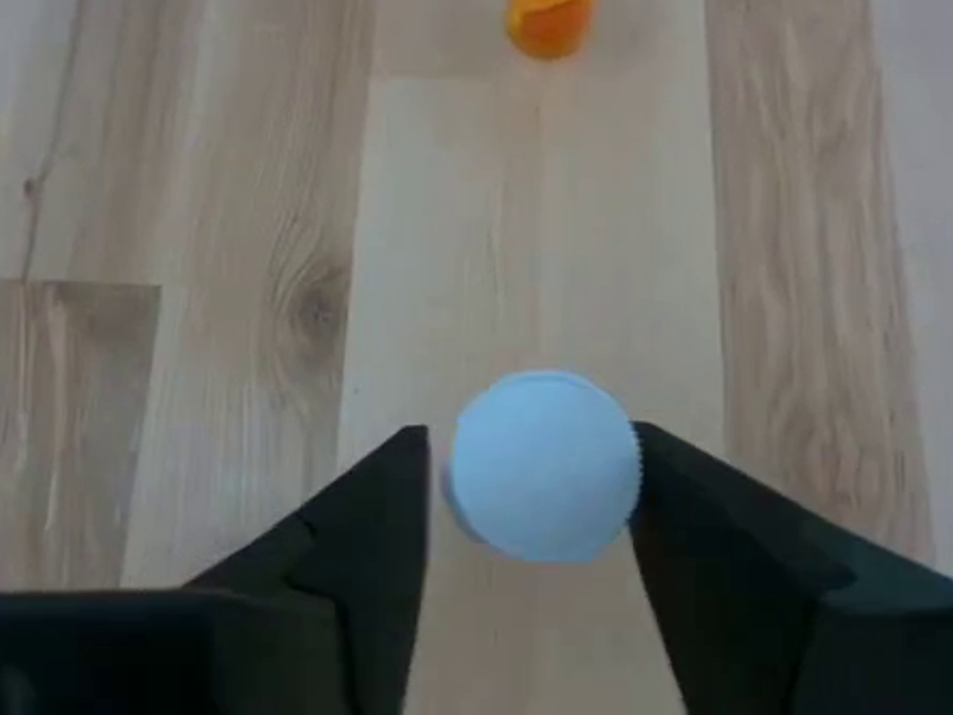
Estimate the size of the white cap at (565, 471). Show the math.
True size: about 2.6 cm
Endpoints: (454, 441), (638, 491)
Size in pixels = sqrt((638 - 454)^2 + (491 - 441)^2) = 191 px
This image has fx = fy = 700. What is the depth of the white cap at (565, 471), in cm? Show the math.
Depth = focal length * true size / size in pixels = 700 * 2.6 / 191 = 9.5 cm
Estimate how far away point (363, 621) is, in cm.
6.6
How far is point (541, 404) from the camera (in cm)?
9.6
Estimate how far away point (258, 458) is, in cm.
15.3
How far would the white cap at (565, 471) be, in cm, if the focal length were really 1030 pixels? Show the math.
Depth = focal length * true size / size in pixels = 1030 * 2.6 / 191 = 14.0 cm
